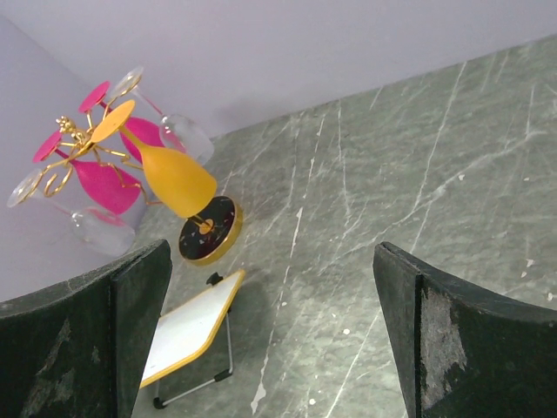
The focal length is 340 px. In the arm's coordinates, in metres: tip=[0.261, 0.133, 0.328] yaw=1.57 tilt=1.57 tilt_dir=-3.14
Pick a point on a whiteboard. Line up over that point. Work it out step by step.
Whiteboard: at (186, 331)
Where the gripper would land: (441, 386)
Offset right in the image ≈ -0.287 m
Offset up in the image ≈ 0.079 m
Image right, in the arm's axes = (cos(yaw), sin(yaw)) = (cos(1.57), sin(1.57)) = (0.001, 1.000)
Image up, in the arm's axes = (-sin(yaw), cos(yaw)) = (-1.000, 0.001)
Move = offset right · image right + offset up · image up = -0.287 · (0.001, 1.000) + 0.079 · (-1.000, 0.001) = (-0.079, -0.287) m
Target = tip + move = (0.261, 0.133) + (-0.079, -0.287) = (0.182, -0.154) m
Distance to move = √((-0.079)² + (-0.287)²) = 0.298 m
Lined up already (within 0.02 m)? 0.298 ≥ 0.02, so no
